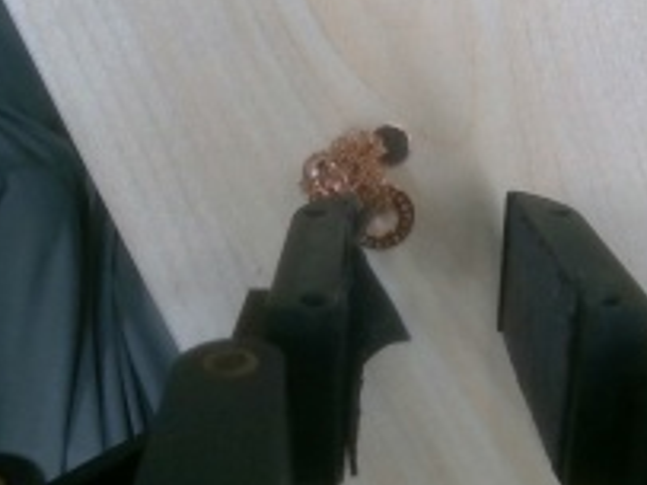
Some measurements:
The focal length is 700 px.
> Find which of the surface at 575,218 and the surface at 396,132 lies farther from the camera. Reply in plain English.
That would be the surface at 396,132.
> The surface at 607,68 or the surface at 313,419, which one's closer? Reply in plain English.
It's the surface at 313,419.
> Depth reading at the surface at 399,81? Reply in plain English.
Depth: 116 mm.
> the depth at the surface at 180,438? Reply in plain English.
About 61 mm.
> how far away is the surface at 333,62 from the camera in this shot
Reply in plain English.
The camera is 117 mm from the surface at 333,62.
